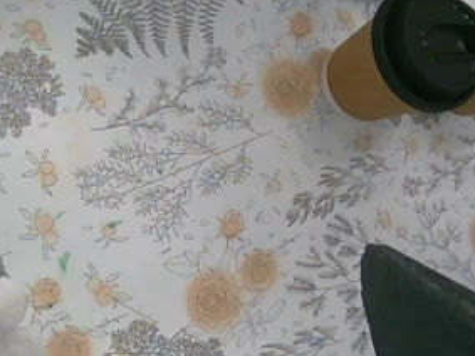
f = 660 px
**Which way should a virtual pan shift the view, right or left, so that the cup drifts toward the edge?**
left

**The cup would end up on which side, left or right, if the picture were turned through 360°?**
right

